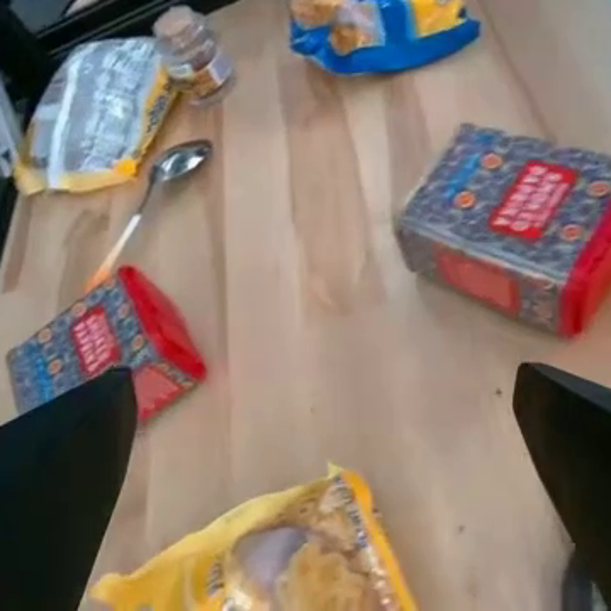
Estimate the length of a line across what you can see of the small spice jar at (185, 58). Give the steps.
True span ≈ 4.0 cm
Edge pixels: (166, 70), (216, 41)
Span in pixels = √((216 − 166)² + (70 − 41)²) = 58 px
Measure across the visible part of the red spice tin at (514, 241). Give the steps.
True span ≈ 6.9 cm
Edge pixels: (487, 302), (557, 148)
Span in pixels = √((557 − 487)² + (302 − 148)²) = 169 px
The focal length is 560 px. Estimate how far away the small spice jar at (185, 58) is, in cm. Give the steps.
Depth = focal length × true span ÷ span in pixels = 560 × 4.0 ÷ 58 = 38.6 cm
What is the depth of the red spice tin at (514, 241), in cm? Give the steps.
Depth = focal length × true span ÷ span in pixels = 560 × 6.9 ÷ 169 = 22.9 cm
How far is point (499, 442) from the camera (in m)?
0.222
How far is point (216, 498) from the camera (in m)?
0.256
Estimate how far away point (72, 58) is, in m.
0.418
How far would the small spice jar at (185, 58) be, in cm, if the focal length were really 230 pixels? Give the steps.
Depth = focal length × true span ÷ span in pixels = 230 × 4.0 ÷ 58 = 15.9 cm
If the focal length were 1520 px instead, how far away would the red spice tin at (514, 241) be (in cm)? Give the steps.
Depth = focal length × true span ÷ span in pixels = 1520 × 6.9 ÷ 169 = 62.1 cm
